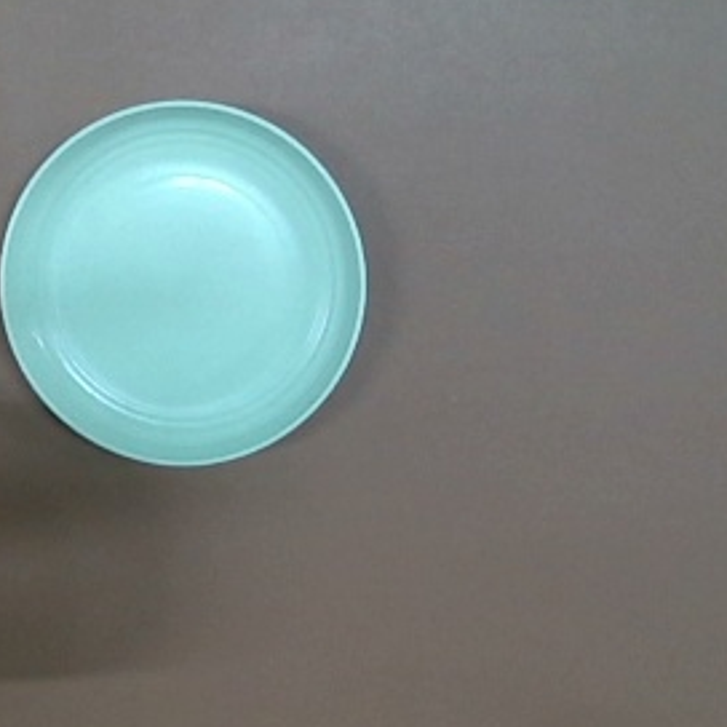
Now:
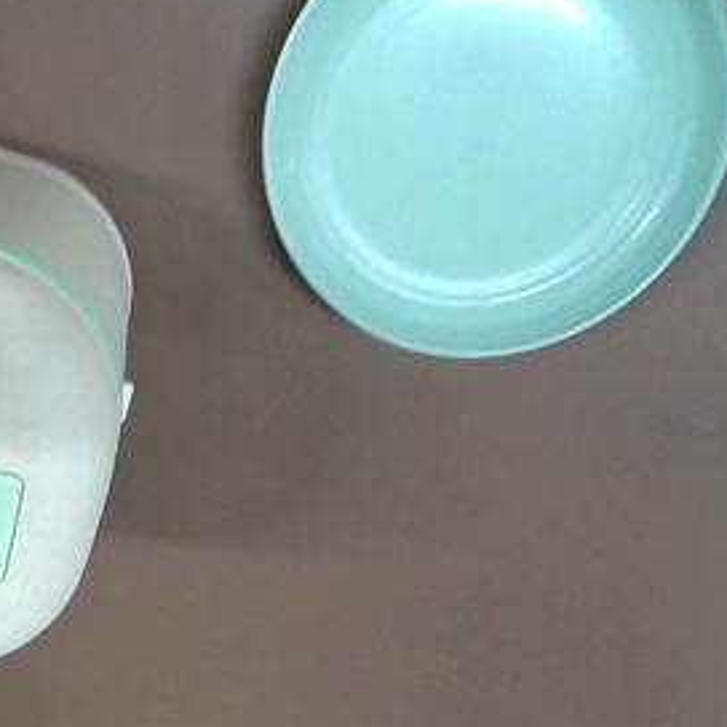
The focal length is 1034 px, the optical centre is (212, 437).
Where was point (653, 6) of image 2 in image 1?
[264, 164]
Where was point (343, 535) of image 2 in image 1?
[200, 637]
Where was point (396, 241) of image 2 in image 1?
[146, 386]
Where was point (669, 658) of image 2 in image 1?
[533, 682]
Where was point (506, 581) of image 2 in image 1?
[356, 644]
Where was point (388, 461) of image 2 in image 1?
[213, 563]
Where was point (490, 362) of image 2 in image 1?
[262, 460]
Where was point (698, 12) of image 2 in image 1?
[296, 159]
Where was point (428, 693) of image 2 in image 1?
out of view
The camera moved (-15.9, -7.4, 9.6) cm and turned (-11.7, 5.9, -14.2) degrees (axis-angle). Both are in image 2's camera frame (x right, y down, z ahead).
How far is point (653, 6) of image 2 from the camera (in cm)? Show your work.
Match in image 1: (264, 164)
Lens distortion: small
With the camera's turn undone = (264, 164) rotated by (11.7, -5.9, 14.2) degrees = (256, -65)
Disparity in x = 256 - 653 = -397 px
Pixels from centre = 256 - 212 = 44 px
Depth = (focal length · move right - pixels from centre · move ahead) / disparity = (1034 · (-15.9) - 44 · 9.6) / (-397) = (-16440.6 - 422.4) / (-397) = -16863 / (-397) = 42.5 cm
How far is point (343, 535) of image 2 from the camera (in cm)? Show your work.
Match in image 1: (200, 637)
Lens distortion: small
With the camera's turn undone = (200, 637) rotated by (11.7, -5.9, 14.2) degrees = (72, 404)
Disparity in x = 72 - 343 = -271 px
Pixels from centre = 72 - 212 = -140 px
Depth = (focal length · move right - pixels from centre · move ahead) / disparity = (1034 · (-15.9) - (-140) · 9.6) / (-271) = (-16440.6 - (-1344)) / (-271) = -15096.6 / (-271) = 55.7 cm
